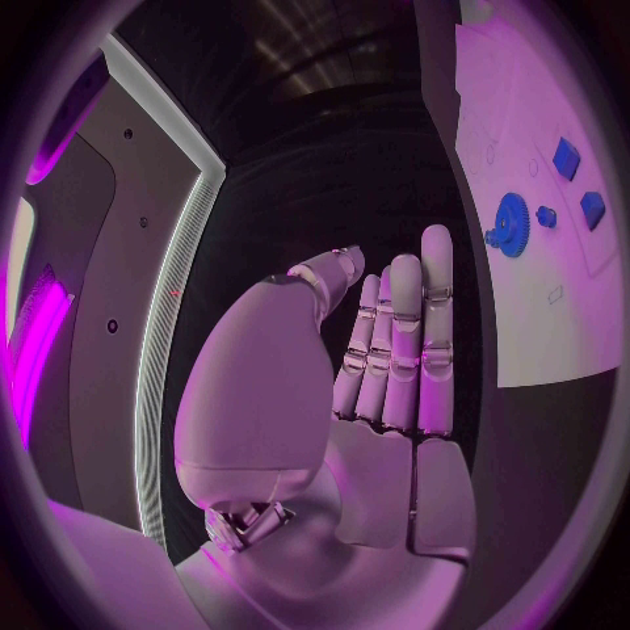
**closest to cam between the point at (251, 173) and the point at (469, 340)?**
The point at (469, 340)

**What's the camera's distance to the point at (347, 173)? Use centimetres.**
~79.8 cm

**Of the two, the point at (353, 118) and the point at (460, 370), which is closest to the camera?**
The point at (460, 370)

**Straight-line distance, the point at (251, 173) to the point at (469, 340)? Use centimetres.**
~156.3 cm

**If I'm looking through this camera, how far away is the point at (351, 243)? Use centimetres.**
~71.7 cm

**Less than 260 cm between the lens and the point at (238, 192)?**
Yep

